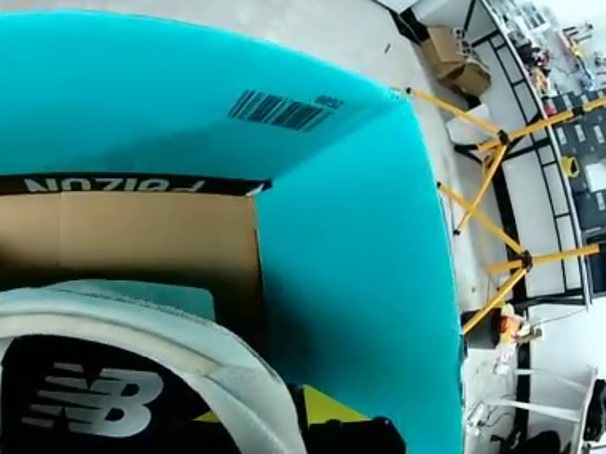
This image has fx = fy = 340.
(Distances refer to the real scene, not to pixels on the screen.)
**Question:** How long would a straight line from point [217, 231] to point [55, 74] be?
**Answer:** Approximately 16.0cm.

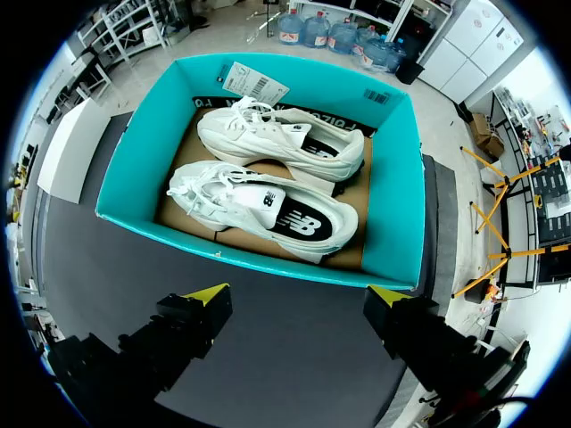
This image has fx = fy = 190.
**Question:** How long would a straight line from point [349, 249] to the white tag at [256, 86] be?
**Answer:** Approximately 32.9cm.

